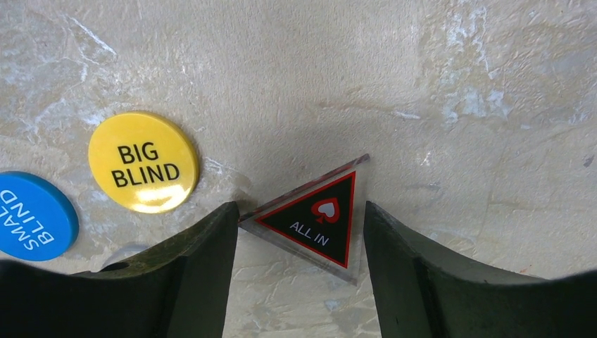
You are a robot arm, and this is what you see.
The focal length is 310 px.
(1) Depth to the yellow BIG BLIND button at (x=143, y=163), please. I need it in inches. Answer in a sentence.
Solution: The z-distance from the camera to the yellow BIG BLIND button at (x=143, y=163) is 5.5 inches.
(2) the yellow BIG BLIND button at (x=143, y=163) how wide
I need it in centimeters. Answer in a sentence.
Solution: The true width of the yellow BIG BLIND button at (x=143, y=163) is 4.9 centimeters.
